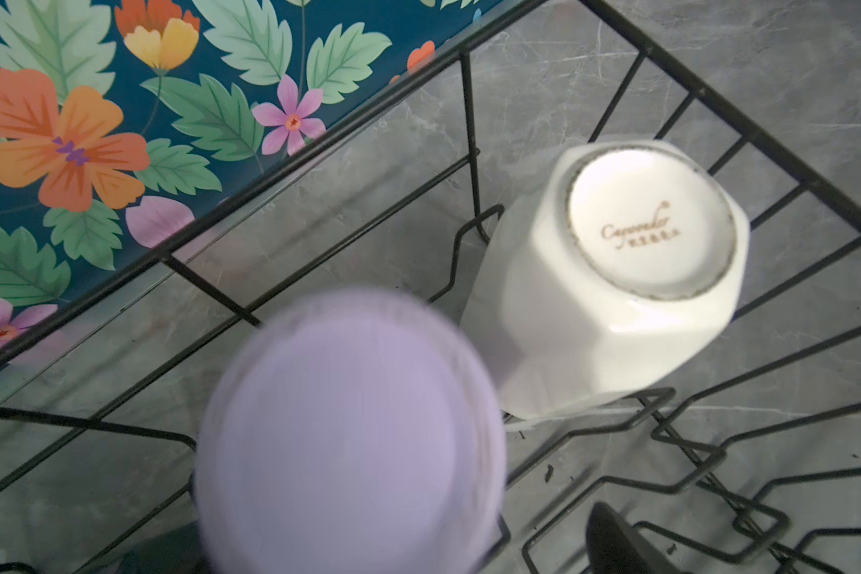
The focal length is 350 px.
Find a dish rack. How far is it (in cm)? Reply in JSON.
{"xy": [761, 521], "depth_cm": 19.6}
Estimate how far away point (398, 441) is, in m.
0.068
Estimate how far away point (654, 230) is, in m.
0.098
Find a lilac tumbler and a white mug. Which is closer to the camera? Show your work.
Lilac tumbler: at (352, 459), depth ≈ 6.7 cm
White mug: at (609, 281), depth ≈ 9.2 cm
Depths: 6.7 < 9.2
Closer to the camera: lilac tumbler
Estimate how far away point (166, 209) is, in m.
0.265
